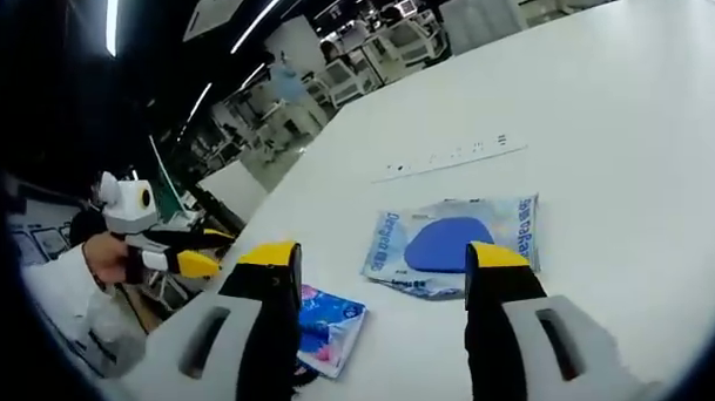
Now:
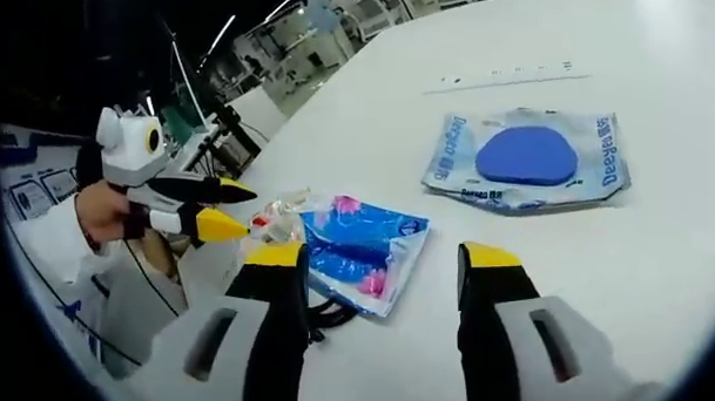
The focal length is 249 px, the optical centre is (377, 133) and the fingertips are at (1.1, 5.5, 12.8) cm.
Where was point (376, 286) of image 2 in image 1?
[325, 356]
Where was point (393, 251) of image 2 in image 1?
[333, 332]
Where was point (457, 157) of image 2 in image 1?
[390, 251]
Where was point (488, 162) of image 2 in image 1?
[415, 255]
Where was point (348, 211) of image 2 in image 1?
[306, 297]
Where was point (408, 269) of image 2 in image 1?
[350, 344]
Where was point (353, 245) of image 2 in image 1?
[308, 326]
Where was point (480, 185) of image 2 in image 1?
[407, 275]
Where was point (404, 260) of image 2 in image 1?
[345, 338]
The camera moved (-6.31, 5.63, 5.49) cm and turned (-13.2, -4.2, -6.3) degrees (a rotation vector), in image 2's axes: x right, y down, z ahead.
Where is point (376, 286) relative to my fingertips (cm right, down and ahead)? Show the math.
Match in image 1: (325, 356)
Lens distortion: too large to triangulate
Depth by eye ≈ 18.4 cm
Right of the camera ≈ -0.1 cm
Down from the camera ≈ 13.1 cm
Offset = (right, down, depth) − fingertips = (-0.1, 13.1, 18.4) − (1.1, 5.5, 12.8) = (-1.2, 7.6, 5.6) cm
Would closing now pinch that exact spot? no
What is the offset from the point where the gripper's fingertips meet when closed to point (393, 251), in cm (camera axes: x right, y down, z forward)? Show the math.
Match in image 1: (333, 332)
Lens distortion: too large to triangulate
Depth by eye ≈ 17.9 cm
Right of the camera ≈ 1.3 cm
Down from the camera ≈ 9.2 cm
Offset = (right, down, depth) − fingertips = (1.3, 9.2, 17.9) − (1.1, 5.5, 12.8) = (0.2, 3.7, 5.1) cm
Would closing now pinch that exact spot? no
